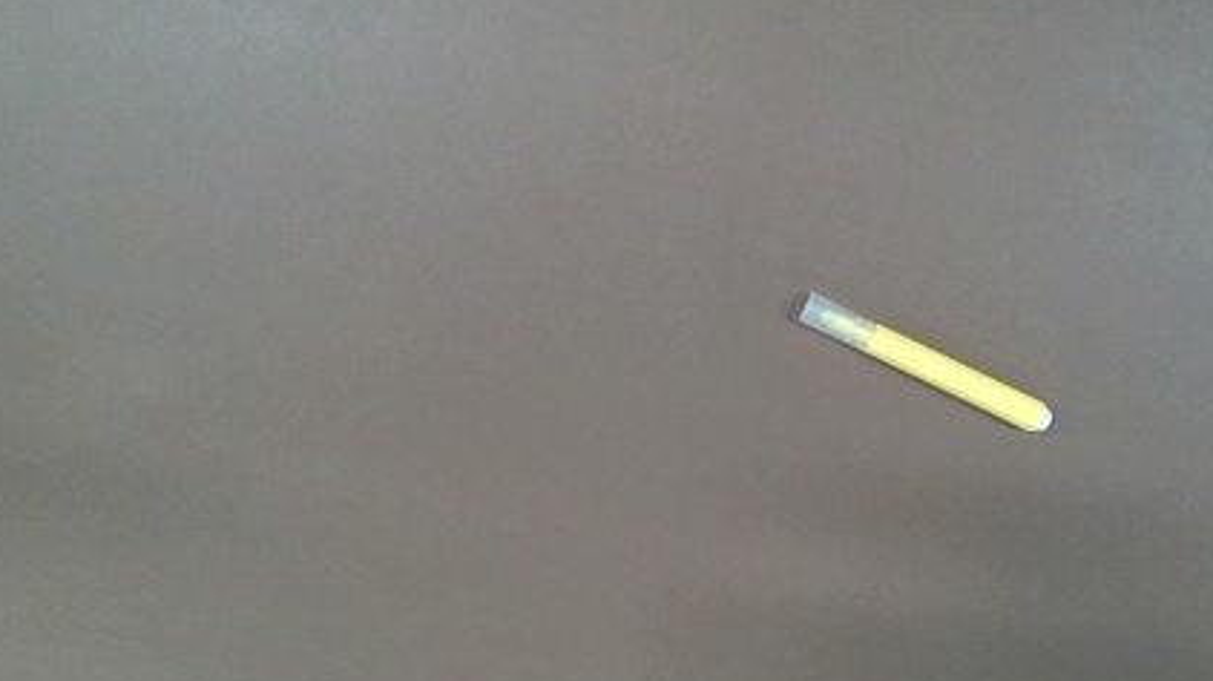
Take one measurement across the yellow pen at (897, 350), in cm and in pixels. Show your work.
Physical size ≈ 13.4 cm
Opposite edges: (803, 305), (1049, 424)
Size in the image = √((1049 - 803)² + (424 - 305)²) = 273 px
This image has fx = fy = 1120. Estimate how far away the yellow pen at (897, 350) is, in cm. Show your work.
Distance from the camera = focal length × physical size / size in the image = 1120 × 13.4 / 273 = 55.0 cm
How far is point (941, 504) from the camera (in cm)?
55.6
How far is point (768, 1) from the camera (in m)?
0.522
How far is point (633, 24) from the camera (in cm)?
52.6
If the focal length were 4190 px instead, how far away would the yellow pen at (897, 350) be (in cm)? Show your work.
Distance from the camera = focal length × physical size / size in the image = 4190 × 13.4 / 273 = 205.7 cm
